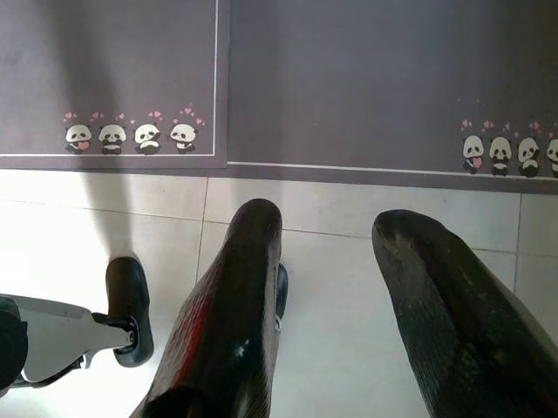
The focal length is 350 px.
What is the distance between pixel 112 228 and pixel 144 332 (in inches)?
7.78

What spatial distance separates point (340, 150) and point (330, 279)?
9.19 inches

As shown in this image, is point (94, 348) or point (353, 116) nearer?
point (94, 348)

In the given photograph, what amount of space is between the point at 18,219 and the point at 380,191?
0.675 meters

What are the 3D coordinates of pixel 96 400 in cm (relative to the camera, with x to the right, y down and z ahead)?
(-34.4, 36.6, 64.9)

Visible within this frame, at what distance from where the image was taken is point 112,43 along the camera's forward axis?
2.098 ft

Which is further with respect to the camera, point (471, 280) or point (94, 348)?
point (94, 348)

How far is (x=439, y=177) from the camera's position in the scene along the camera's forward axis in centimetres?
62.8

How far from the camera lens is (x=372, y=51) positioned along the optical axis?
63.0cm

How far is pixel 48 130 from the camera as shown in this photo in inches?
25.34

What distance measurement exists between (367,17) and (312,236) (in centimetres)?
40.9

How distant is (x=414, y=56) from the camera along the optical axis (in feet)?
2.066

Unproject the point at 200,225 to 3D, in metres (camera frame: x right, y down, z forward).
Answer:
(-0.145, 0.038, 0.639)

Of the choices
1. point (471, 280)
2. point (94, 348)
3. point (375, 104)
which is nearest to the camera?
point (471, 280)

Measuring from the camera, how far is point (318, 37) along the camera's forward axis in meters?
0.631

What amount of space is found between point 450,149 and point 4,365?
2.240 ft

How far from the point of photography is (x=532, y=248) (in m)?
0.630

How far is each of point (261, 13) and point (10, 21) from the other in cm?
47.2

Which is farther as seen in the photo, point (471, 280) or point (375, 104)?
point (375, 104)

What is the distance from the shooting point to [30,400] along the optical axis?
657 mm

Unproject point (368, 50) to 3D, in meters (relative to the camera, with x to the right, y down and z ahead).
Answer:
(0.159, -0.278, 0.630)

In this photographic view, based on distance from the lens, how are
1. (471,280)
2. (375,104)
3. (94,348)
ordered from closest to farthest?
(471,280) → (94,348) → (375,104)

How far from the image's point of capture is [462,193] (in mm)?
630
